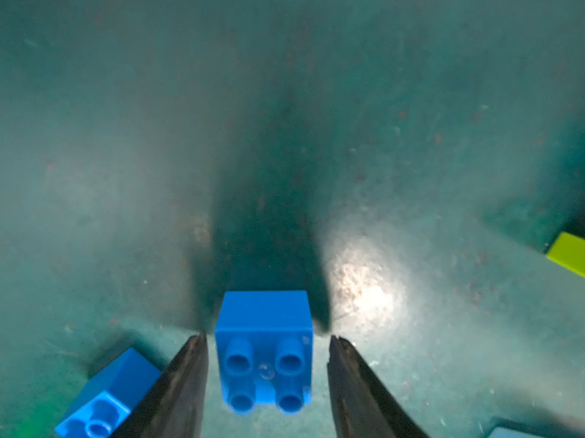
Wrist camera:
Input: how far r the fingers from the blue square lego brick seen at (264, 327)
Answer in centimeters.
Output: It's 2.3 cm.
